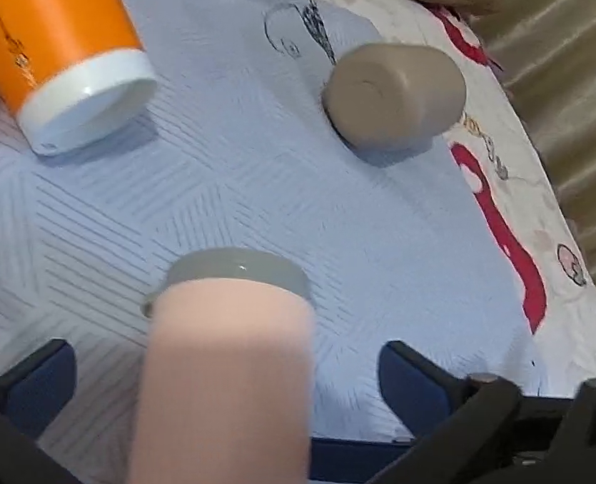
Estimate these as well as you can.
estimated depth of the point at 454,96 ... 38 cm.
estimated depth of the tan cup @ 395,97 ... 33 cm.
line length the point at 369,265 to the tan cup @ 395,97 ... 11 cm.
